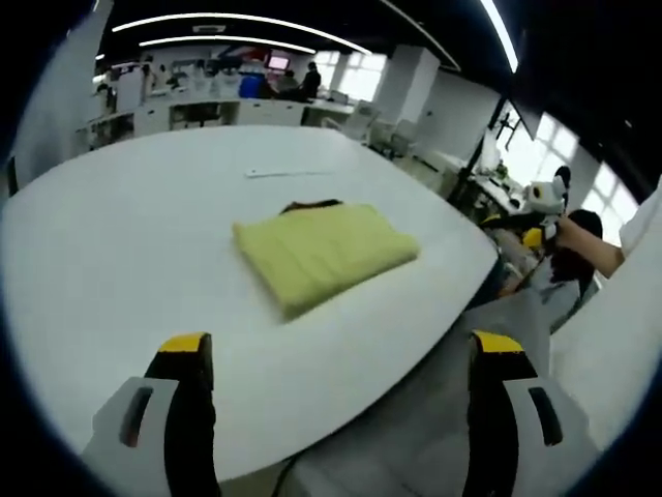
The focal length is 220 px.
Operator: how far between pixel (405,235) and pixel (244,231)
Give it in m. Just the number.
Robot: 0.348
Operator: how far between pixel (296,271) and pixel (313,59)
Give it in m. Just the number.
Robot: 7.524
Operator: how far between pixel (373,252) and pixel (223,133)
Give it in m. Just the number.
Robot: 0.868
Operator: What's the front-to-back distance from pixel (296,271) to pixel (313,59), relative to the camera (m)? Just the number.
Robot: 4.720
